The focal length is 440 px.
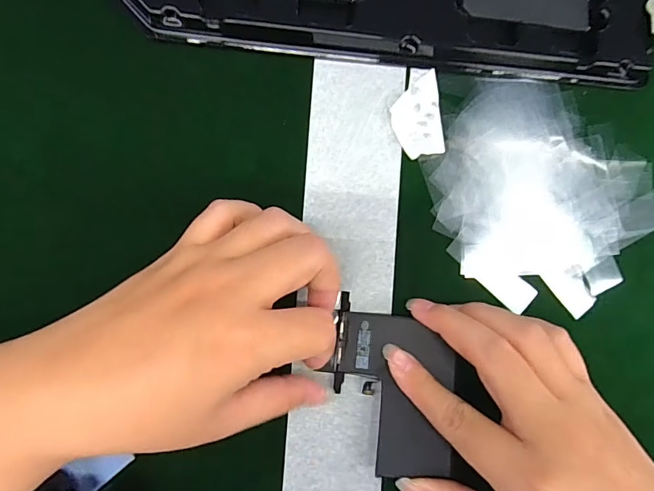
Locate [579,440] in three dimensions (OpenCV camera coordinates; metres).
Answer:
(0.106, 0.082, 0.183)

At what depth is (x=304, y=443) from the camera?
0.221 meters

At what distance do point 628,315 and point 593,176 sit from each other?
0.084m

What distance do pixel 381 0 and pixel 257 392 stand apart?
0.201 meters

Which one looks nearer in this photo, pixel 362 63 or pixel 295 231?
pixel 295 231

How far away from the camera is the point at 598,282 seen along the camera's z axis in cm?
25.0

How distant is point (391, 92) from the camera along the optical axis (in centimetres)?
23.7

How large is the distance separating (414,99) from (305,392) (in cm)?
16.1

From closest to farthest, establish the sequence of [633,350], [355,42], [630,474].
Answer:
1. [630,474]
2. [355,42]
3. [633,350]

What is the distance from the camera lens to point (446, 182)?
0.240 metres

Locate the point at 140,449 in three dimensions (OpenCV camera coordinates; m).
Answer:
(-0.067, 0.073, 0.156)

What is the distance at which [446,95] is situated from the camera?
24.0cm

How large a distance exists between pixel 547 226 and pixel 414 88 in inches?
4.23

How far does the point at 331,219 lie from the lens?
229 millimetres

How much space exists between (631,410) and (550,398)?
0.108 meters

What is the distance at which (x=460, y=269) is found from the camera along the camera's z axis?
0.789ft

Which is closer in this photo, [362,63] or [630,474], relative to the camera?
[630,474]

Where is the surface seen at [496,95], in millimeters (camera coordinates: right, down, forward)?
(95, -84, 245)

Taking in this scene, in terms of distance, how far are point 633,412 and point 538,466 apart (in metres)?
0.118

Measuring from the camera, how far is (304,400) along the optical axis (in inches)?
8.00

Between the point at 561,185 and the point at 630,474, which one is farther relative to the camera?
the point at 561,185

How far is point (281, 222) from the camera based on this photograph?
19.0cm

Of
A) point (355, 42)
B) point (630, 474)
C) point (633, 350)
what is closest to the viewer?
point (630, 474)
